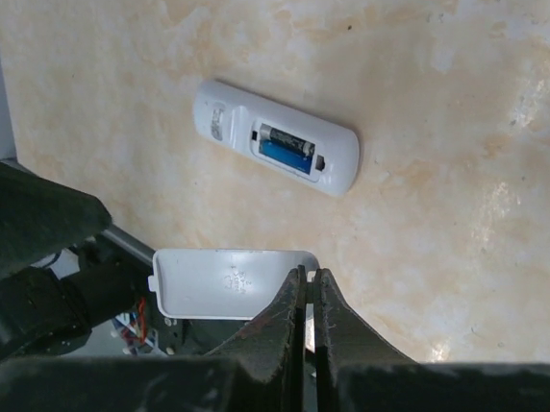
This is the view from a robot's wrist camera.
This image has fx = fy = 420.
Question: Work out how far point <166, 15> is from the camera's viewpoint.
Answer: 34.8 cm.

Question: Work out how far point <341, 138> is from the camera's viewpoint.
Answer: 25.8 cm.

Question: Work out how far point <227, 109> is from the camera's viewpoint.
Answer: 30.4 cm.

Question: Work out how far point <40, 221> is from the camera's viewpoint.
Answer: 17.6 cm.

